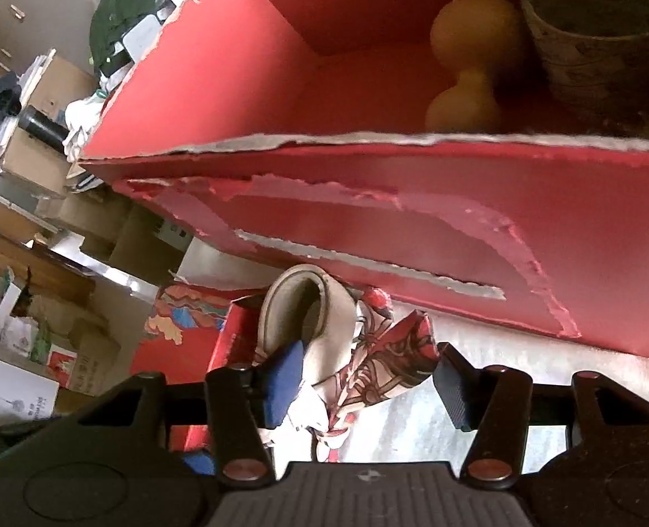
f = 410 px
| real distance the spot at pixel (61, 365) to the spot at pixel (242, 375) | 161.5 cm |
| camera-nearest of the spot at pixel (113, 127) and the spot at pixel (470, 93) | the spot at pixel (470, 93) |
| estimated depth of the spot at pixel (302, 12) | 25.2 cm |
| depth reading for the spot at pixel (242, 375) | 9.2 cm |
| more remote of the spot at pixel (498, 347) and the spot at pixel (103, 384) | the spot at pixel (103, 384) |
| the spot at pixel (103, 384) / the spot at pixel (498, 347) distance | 166.2 cm |
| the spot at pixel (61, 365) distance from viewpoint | 131.4 cm |
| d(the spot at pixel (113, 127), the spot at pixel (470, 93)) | 19.0 cm |
